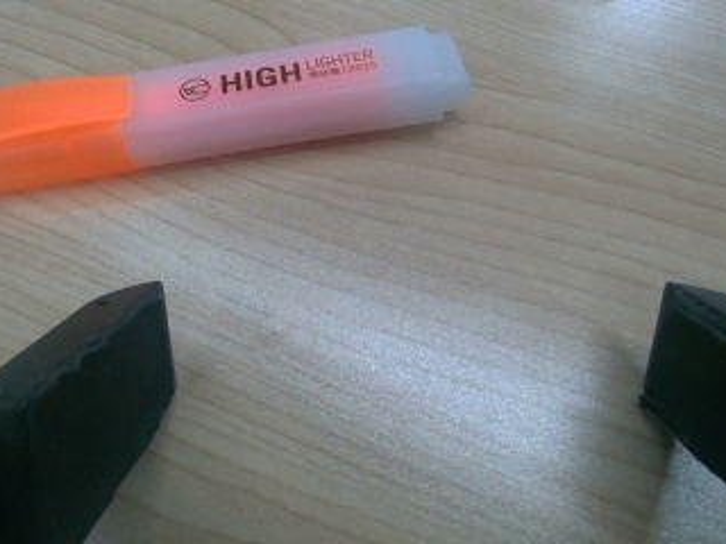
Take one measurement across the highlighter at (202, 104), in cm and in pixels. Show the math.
True size ≈ 2.3 cm
Endpoints: (196, 64), (211, 156)
Apparent size = √((211 - 196)² + (156 - 64)²) = 93 px
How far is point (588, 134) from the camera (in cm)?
12.6
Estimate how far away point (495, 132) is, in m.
0.127
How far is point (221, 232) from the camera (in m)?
0.114
